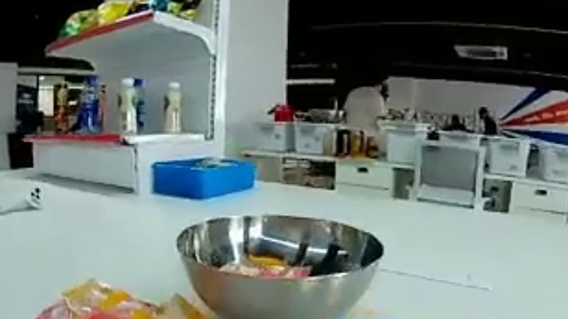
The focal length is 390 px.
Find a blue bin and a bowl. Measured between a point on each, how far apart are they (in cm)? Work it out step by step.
Blue bin: pixel (194, 179), depth ≈ 102.2 cm
Bowl: pixel (342, 253), depth ≈ 41.4 cm
Difference across the image ≈ 29.5 cm
Depth difference = 102.2 - 41.4 = 60.8 cm
Straight-line distance = √(difference across the image² + depth difference²) = √(29.5² + 60.8²) = 67.6 cm
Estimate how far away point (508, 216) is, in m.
0.93
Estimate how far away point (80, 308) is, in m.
0.34
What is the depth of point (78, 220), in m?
0.76
